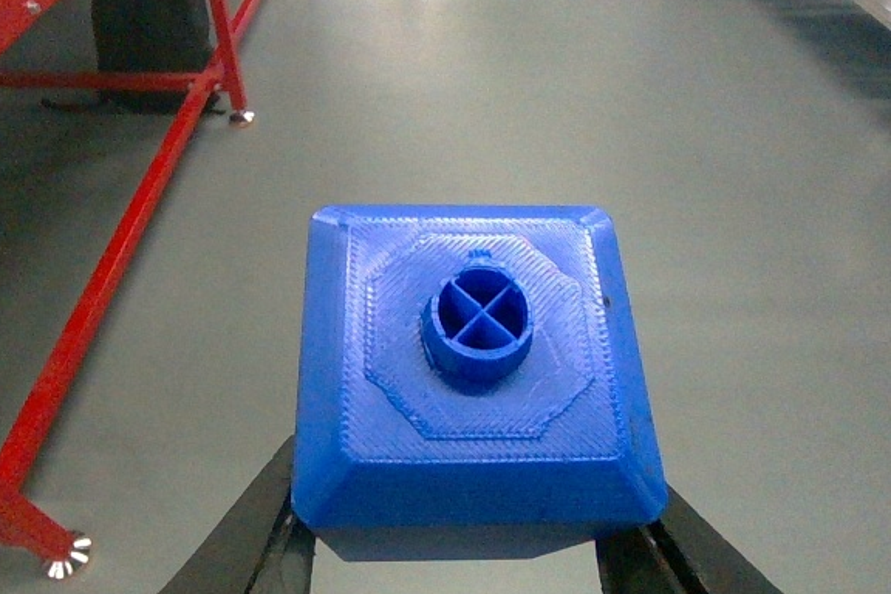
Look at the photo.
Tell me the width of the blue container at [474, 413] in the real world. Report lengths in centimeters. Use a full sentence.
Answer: A grasp on the blue container at [474, 413] requires a jaw opening of about 4.2 cm.
